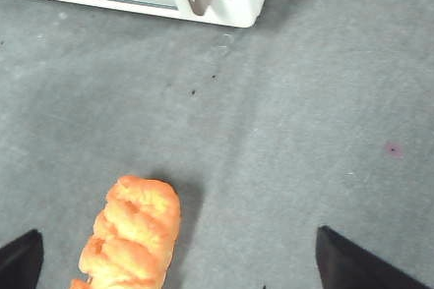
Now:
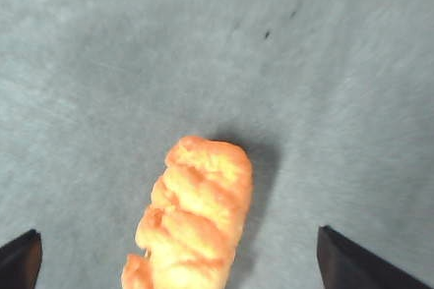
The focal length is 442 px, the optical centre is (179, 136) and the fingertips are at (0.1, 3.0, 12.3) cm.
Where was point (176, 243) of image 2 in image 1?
[114, 266]
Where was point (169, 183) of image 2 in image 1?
[109, 215]
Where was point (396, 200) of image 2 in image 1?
[292, 225]
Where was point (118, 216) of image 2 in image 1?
[64, 249]
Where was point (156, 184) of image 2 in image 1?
[98, 217]
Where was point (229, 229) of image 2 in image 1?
[159, 253]
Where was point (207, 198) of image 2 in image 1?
[141, 227]
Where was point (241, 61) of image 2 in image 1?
[172, 114]
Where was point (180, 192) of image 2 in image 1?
[118, 222]
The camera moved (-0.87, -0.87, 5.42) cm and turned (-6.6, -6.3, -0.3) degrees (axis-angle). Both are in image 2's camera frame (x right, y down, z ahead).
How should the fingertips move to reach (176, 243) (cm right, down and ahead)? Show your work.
Same point in image 1: (114, 266)
Lens distortion: small
With the camera's turn undone = (114, 266) rotated by (6.6, 6.3, 0.3) degrees = (164, 211)
Shift in y = 211 - 243 = -32 px
Pixels from centre = 211 - 136 = 75 px
Depth = (focal length * move down - pixels from centre * move ahead) / shift = (442 * (-0.87) - 75 * 5.42) / (-32) = (-384.54 - 406.5) / (-32) = -791.04 / (-32) = 24.7 cm
Right of the camera = (x - centre x) * depth / focal length = (176 - 179) * 24.7 / 442 = -0.2 cm
Down from the camera = (y - centre y) * depth / focal length = (243 - 136) * 24.7 / 442 = 6.0 cm
Offset = (right, down, depth) - fingertips = (-0.2, 6.0, 24.7) - (0.1, 3.0, 12.3) = (-0.3, 3.0, 12.4) cm
Would the fingertips close on that exact spot? no
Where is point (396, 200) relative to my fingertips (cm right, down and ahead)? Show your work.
Same point in image 1: (292, 225)
Lens distortion: small
With the camera's turn undone = (292, 225) rotated by (6.6, 6.3, 0.3) degrees = (343, 176)
Shift in x = 343 - 396 = -53 px
Pixels from centre = 343 - 179 = 164 px
Depth = (focal length * move right - pixels from centre * move ahead) / shift = (442 * (-0.87) - 164 * 5.42) / (-53) = (-384.54 - 888.88) / (-53) = -1273.42 / (-53) = 24.0 cm
Right of the camera = (x - centre x) * depth / focal length = (396 - 179) * 24.0 / 442 = 11.8 cm
Down from the camera = (y - centre y) * depth / focal length = (200 - 136) * 24.0 / 442 = 3.5 cm
Offset = (right, down, depth) - fingertips = (11.8, 3.5, 24.0) - (0.1, 3.0, 12.3) = (11.7, 0.5, 11.7) cm
Would the fingertips close on that exact spot? no
